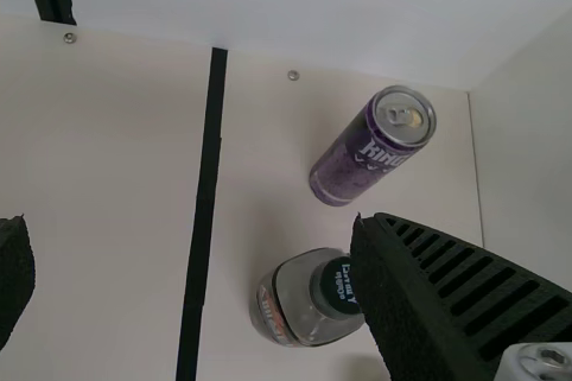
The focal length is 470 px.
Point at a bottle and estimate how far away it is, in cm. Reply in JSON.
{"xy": [309, 302], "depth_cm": 31.8}
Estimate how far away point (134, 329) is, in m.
0.427
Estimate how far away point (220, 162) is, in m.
0.494
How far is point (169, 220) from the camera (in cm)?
46.5
